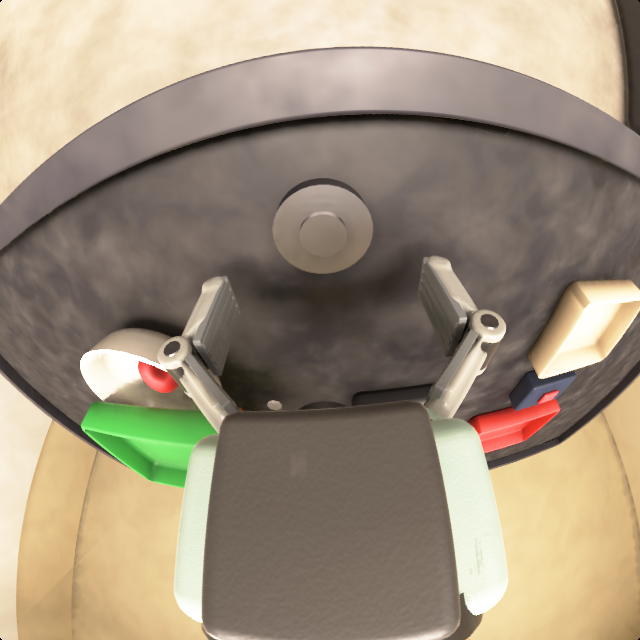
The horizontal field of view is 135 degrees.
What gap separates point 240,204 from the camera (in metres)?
0.134

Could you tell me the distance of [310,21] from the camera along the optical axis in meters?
0.249

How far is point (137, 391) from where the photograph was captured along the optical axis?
0.234 metres

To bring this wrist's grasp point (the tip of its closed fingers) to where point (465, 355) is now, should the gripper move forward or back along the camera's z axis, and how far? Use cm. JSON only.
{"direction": "back", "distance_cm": 5.5}

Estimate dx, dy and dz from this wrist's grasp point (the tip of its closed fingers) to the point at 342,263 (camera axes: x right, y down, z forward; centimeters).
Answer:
(0.9, -1.3, 1.3)

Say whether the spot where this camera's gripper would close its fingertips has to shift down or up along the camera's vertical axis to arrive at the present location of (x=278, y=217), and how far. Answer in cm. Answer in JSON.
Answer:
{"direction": "up", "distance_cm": 3.3}

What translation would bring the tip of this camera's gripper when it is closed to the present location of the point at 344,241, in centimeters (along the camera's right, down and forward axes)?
(0.9, -2.1, -0.1)

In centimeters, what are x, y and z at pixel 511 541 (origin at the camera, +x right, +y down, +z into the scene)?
(134.0, 155.0, 110.1)

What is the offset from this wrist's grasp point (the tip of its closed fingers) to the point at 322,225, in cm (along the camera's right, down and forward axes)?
(-0.2, -2.8, -0.7)

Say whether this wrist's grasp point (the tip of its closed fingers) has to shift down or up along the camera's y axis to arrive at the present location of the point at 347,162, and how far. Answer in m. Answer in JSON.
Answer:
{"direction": "up", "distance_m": 0.060}

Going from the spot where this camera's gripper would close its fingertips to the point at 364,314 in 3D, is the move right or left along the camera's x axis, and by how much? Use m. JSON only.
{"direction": "right", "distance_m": 0.029}

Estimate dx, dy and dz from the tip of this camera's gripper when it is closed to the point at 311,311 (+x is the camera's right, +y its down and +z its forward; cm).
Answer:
(-0.9, 1.3, 5.6)

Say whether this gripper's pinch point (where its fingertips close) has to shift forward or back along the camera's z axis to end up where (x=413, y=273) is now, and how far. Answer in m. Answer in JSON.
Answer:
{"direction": "forward", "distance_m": 0.034}

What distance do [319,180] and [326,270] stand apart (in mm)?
51

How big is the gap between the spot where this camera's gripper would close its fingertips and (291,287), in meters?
0.046

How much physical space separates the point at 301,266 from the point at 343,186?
50 mm

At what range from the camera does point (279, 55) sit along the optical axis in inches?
2.59

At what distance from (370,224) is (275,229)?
0.049m

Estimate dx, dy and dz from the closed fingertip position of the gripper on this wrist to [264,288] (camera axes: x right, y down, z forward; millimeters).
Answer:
(-40, -2, 41)

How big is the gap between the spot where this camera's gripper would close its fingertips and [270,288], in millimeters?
55
